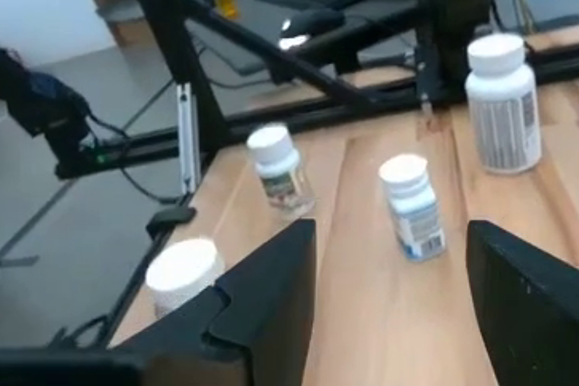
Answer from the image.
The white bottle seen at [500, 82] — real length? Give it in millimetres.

~139 mm

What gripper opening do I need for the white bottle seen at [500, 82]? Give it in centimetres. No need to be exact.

~6 cm

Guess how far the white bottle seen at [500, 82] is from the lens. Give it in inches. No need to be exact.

~19 in

